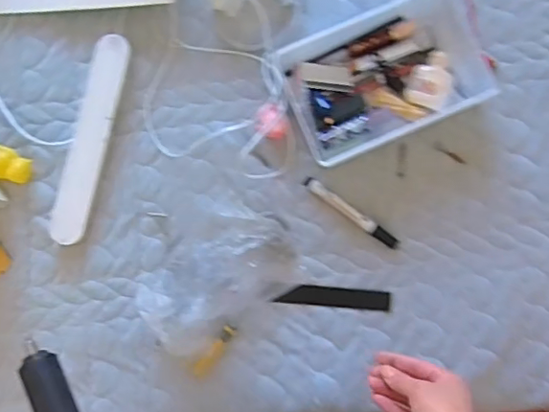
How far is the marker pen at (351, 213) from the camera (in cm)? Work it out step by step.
Edges: (304, 180), (397, 247)
Actual span across the line of sight ≈ 13.9 cm
Span in the image = √((397 − 304)² + (247 − 180)²) = 115 px
Focal length ≈ 550 px
Distance = focal length × actual span / span in the image = 550 × 13.9 / 115 = 66.5 cm
